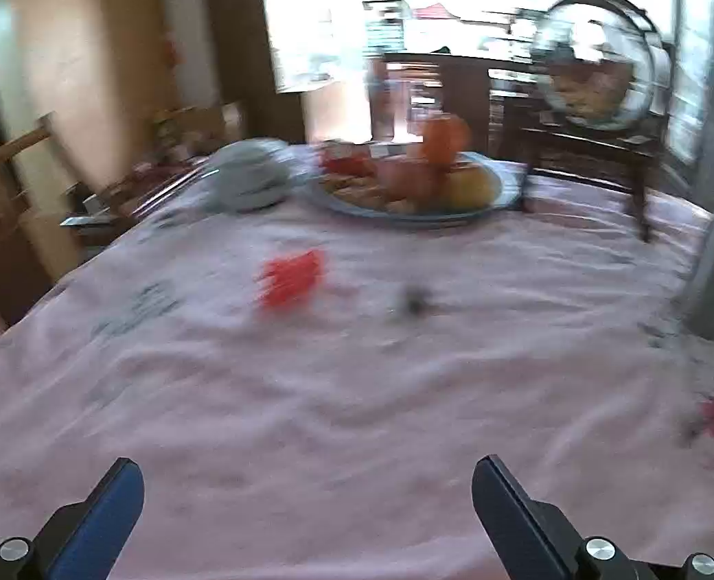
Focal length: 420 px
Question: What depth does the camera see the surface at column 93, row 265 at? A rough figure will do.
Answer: 464 millimeters

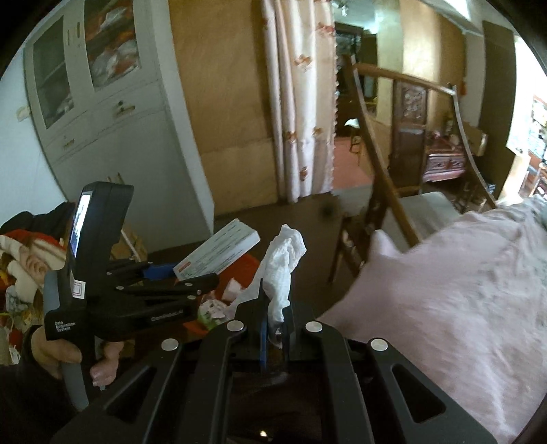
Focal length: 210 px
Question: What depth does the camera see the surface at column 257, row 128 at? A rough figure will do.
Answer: 1286 millimeters

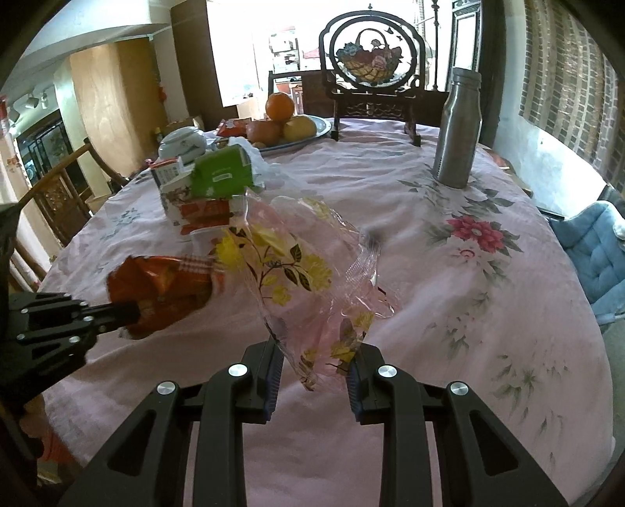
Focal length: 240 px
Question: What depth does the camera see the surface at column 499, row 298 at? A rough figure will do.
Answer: 192 millimeters

